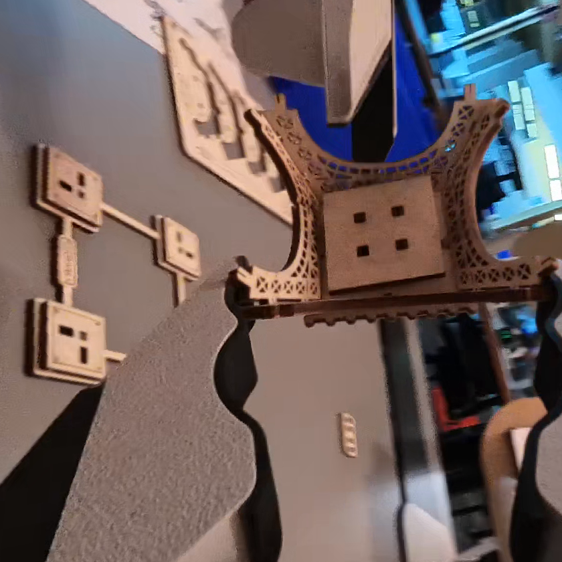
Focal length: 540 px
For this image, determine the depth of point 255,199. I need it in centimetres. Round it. Roughly 36 cm.
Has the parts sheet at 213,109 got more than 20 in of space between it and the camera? No.
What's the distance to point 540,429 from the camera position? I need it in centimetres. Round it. Its depth is about 7 cm.
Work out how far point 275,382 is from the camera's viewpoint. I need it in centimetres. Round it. Depth: 31 cm.
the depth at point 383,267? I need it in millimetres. Depth: 142 mm.
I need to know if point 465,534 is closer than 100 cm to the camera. No.
